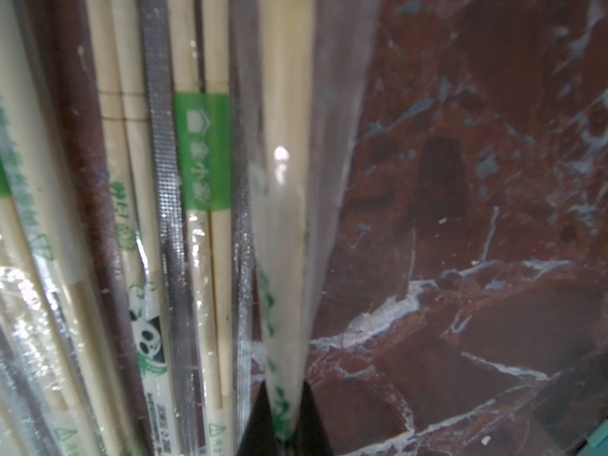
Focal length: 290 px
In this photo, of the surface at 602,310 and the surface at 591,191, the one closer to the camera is the surface at 591,191.
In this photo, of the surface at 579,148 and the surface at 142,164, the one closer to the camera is the surface at 142,164.
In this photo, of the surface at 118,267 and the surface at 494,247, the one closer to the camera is the surface at 118,267.
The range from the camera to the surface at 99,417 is 98 millimetres.
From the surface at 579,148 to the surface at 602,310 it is 80 millimetres.
